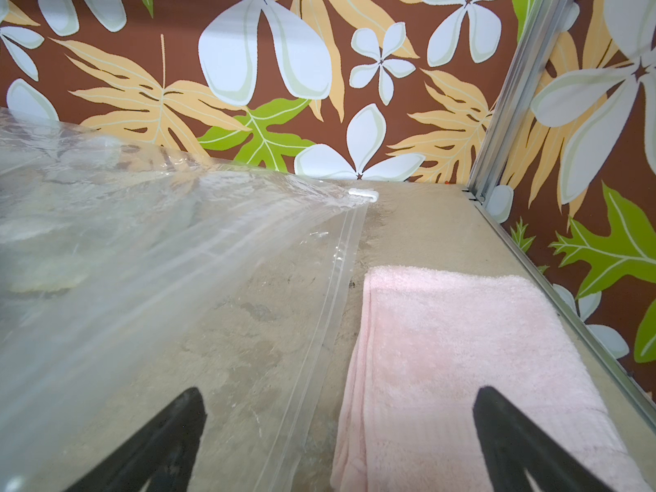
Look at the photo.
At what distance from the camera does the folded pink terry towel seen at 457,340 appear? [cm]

Approximately 20.1 cm.

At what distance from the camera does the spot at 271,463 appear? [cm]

Approximately 16.7 cm.

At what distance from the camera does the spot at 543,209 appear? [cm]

Approximately 38.5 cm.

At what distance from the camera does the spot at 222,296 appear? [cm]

Approximately 25.9 cm.

